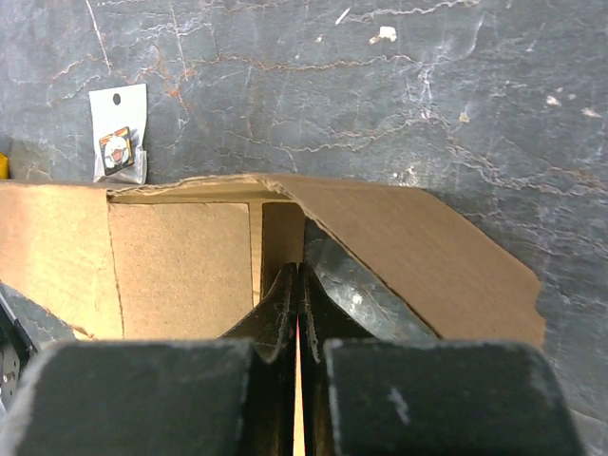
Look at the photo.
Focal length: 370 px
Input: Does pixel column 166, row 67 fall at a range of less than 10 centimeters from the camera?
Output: No
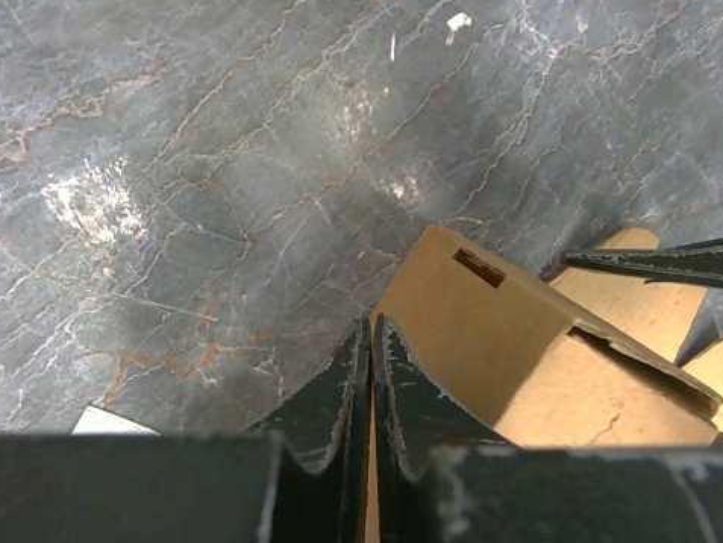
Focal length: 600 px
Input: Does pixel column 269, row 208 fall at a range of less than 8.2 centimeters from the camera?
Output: No
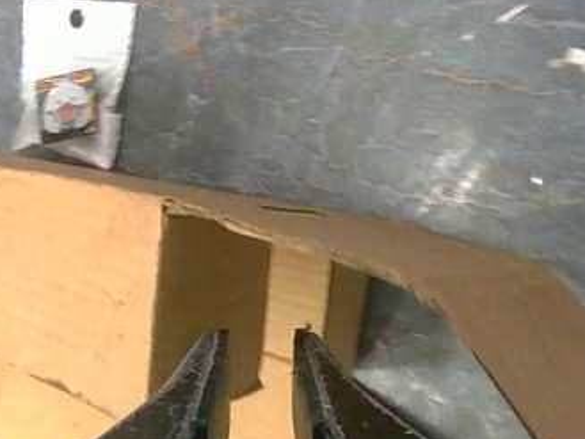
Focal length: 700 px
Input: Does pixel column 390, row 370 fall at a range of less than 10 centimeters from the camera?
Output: No
